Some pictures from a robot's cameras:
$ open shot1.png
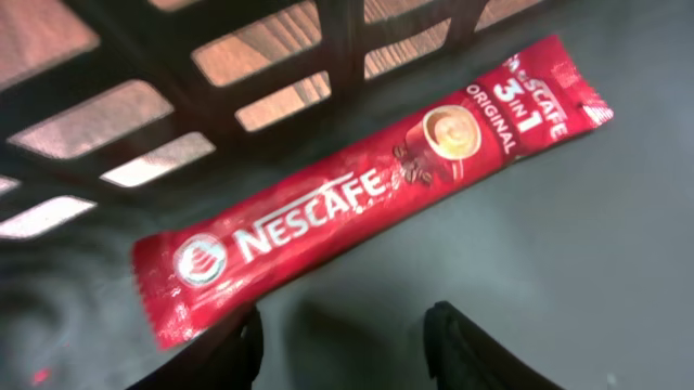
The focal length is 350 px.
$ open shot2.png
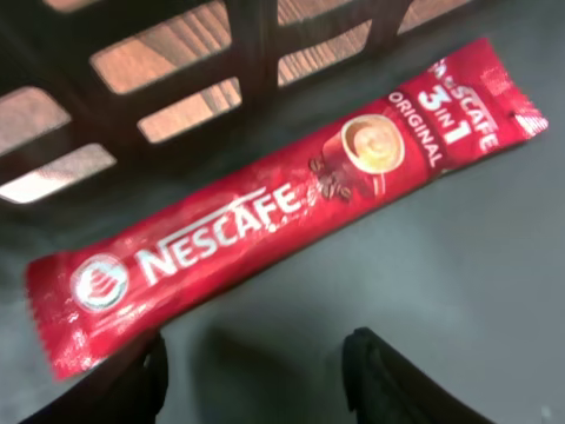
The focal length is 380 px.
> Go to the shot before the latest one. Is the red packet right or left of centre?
Left
